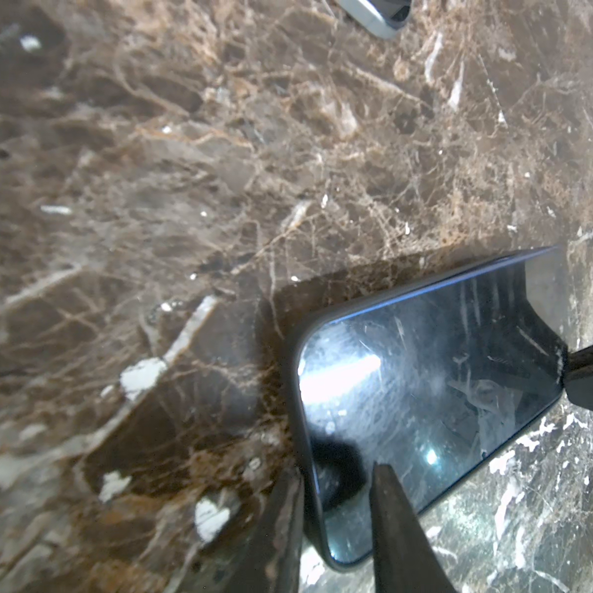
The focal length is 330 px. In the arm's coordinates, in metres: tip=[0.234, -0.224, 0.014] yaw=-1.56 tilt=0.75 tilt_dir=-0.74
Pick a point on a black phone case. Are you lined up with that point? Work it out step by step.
Black phone case: at (319, 536)
Where the gripper would land if lowered vertically: (334, 489)
Gap right in the picture: about -0.003 m
Gap up in the picture: about -0.012 m
Picture right, in the arm's axes = (cos(yaw), sin(yaw)) = (cos(-1.56), sin(-1.56)) = (0.011, -1.000)
Picture up, in the arm's axes = (-sin(yaw), cos(yaw)) = (1.000, 0.011)
Move = gap right * picture right + gap up * picture up = -0.003 * (0.011, -1.000) + (-0.012) * (1.000, 0.011) = (-0.012, 0.003) m
Goal = tip + move = (0.234, -0.224) + (-0.012, 0.003) = (0.222, -0.221) m
Length of the move = sqrt((-0.012)^2 + 0.003^2) = 0.012 m
Lined up (within 0.02 m)? 0.012 < 0.02, so yes
